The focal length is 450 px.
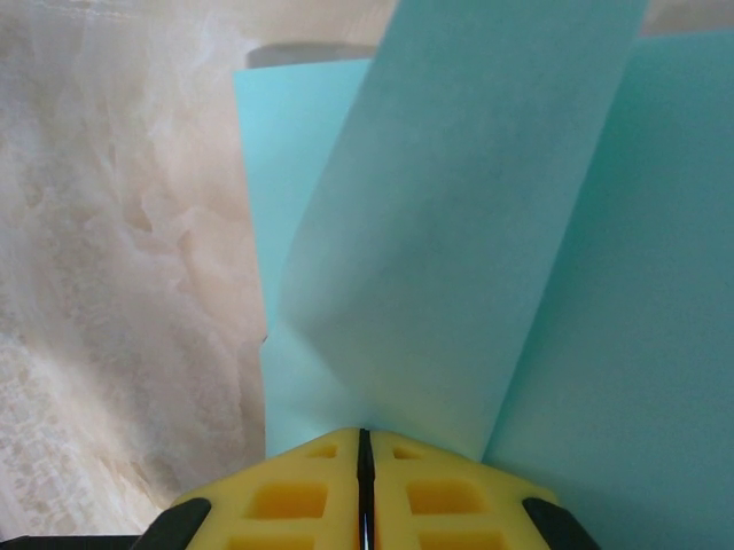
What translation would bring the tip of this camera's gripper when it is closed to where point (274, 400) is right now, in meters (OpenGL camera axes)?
(-0.023, 0.006, -0.015)

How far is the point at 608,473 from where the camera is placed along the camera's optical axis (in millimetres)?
64

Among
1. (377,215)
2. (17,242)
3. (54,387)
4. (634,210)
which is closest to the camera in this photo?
(634,210)

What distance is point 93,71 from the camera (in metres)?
0.114

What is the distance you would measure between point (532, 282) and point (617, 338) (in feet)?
0.041

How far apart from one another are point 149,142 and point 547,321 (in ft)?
0.323

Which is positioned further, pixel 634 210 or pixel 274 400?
pixel 274 400

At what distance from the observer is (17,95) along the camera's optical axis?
14.5 centimetres

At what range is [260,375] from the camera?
0.360 ft

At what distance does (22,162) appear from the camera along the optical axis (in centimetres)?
16.0

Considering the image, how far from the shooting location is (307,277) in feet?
0.288

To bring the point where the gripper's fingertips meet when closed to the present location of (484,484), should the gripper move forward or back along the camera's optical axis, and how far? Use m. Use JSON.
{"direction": "back", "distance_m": 0.026}

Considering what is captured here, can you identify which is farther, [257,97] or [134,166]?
[134,166]

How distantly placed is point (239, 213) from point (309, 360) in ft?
0.113

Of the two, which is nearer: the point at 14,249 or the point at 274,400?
the point at 274,400

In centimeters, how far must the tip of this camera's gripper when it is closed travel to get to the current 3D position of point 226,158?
6.8

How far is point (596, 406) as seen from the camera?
6.1 centimetres

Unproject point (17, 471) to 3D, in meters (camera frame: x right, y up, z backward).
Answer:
(-0.276, -0.151, -0.352)

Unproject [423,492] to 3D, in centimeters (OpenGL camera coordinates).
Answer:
(0.9, -3.4, -7.1)

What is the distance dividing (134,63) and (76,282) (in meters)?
0.095

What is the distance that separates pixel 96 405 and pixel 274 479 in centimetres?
15.9

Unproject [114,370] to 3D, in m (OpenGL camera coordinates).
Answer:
(-0.094, -0.034, -0.167)

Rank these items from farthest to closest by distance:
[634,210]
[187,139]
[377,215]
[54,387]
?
[54,387] > [187,139] > [377,215] > [634,210]

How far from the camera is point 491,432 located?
0.240 ft

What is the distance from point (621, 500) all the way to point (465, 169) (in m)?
0.052

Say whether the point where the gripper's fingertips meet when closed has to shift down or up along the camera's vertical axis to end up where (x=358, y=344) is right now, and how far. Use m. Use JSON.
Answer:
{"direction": "up", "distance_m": 0.023}

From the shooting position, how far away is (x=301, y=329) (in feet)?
0.307
